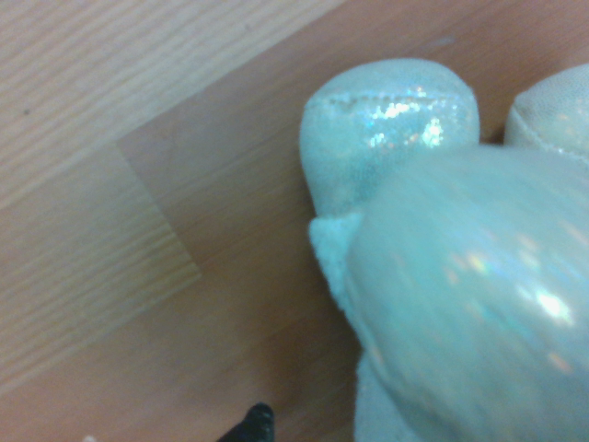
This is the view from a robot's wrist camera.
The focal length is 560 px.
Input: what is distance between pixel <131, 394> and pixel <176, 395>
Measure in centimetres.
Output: 1.2 cm
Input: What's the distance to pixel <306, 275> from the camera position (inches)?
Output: 6.0 in
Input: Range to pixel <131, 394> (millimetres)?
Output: 154 mm
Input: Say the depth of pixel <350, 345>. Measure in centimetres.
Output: 15.6 cm
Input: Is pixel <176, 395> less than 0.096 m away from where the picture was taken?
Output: no
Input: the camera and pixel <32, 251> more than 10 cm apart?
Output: yes
